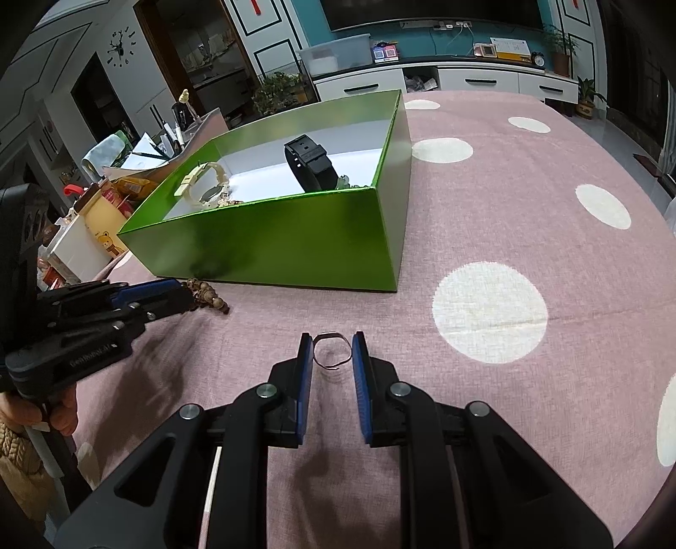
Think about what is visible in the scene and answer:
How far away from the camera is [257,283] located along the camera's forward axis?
0.647 feet

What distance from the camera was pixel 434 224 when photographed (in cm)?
18.2

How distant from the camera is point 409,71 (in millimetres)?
1304

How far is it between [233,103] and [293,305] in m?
3.76

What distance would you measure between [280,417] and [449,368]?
8.8 centimetres

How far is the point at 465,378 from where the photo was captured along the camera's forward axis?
0.11 metres

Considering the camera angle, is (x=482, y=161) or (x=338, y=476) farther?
(x=482, y=161)

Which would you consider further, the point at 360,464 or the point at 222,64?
the point at 222,64

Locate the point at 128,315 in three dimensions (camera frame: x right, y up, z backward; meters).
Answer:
(-0.117, -0.023, -0.112)

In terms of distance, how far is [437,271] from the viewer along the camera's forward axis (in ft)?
0.51

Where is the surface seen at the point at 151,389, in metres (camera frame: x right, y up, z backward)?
(-0.149, -0.094, -0.157)

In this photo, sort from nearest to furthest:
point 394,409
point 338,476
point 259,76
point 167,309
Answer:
point 394,409
point 338,476
point 167,309
point 259,76

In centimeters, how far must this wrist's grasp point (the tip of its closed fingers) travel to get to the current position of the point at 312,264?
5.0

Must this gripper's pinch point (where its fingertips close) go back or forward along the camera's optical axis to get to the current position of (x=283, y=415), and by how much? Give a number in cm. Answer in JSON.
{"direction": "back", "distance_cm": 5.8}

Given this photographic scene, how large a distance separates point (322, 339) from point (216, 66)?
4485mm

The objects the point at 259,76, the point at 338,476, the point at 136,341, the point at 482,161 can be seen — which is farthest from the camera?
the point at 259,76

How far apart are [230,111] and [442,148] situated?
3550 mm

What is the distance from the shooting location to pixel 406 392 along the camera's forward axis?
0.08 m

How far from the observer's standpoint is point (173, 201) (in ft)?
0.90

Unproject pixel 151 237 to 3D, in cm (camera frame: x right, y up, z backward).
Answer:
(-15.7, 3.1, -18.2)

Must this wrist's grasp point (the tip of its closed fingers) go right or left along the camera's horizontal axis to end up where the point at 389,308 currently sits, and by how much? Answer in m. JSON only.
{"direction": "right", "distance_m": 0.031}

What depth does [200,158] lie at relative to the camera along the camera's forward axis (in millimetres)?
304

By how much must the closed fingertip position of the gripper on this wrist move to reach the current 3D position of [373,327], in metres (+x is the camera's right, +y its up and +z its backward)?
(0.021, 0.006, -0.016)

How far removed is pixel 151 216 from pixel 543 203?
0.40 metres

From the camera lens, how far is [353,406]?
120 mm

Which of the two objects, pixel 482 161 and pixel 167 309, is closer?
pixel 167 309

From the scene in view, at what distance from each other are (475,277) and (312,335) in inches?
4.20
